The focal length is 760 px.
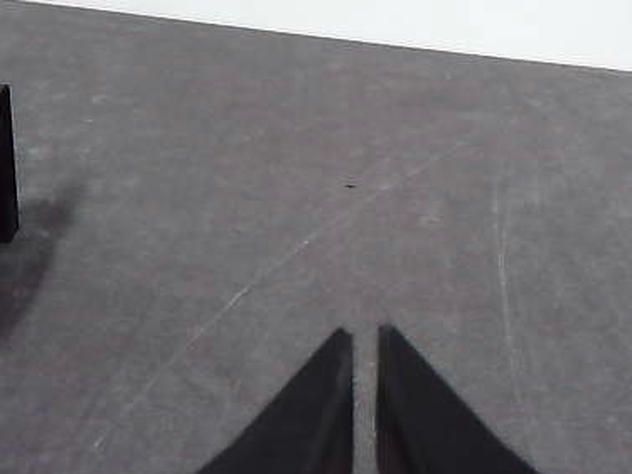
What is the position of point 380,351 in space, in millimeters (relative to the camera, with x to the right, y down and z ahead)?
(9, 16, 111)

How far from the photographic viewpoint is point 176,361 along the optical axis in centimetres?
32.5

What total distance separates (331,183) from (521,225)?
119mm

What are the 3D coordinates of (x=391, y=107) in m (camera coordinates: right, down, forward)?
(0.059, -0.102, 0.586)

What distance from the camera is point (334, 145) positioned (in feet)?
1.685

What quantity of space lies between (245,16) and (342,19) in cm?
9.2

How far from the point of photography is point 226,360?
32.8 cm

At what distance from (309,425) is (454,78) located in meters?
0.607

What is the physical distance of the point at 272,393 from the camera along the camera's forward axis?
1.034 ft

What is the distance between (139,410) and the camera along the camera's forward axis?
30.1 cm

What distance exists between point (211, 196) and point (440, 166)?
16.2 centimetres

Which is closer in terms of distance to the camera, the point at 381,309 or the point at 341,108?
the point at 381,309

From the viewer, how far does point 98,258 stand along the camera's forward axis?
14.86 inches

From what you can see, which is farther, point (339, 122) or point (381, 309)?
point (339, 122)

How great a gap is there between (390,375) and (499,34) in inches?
26.12

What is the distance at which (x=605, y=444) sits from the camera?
0.312 meters

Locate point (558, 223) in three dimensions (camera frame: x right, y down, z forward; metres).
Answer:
(0.149, -0.008, 0.461)

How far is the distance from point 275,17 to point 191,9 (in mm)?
78

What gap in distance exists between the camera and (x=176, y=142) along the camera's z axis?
1.607 feet

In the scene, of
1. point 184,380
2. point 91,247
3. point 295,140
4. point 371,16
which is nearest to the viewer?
point 184,380

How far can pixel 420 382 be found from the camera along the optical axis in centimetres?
10.1

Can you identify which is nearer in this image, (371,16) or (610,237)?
(610,237)

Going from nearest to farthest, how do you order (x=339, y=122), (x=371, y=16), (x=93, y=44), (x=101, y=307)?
(x=101, y=307), (x=339, y=122), (x=93, y=44), (x=371, y=16)
